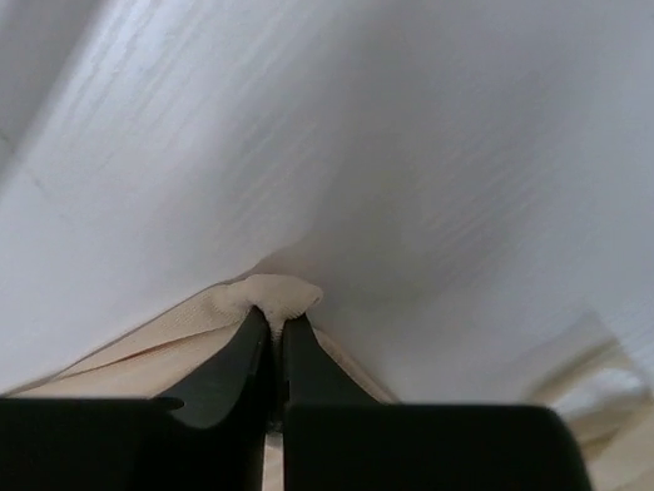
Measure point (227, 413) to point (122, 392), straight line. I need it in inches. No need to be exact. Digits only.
4
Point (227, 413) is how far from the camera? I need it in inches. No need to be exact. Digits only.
3
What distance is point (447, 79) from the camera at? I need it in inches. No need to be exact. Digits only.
5
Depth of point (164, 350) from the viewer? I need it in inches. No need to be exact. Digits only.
6
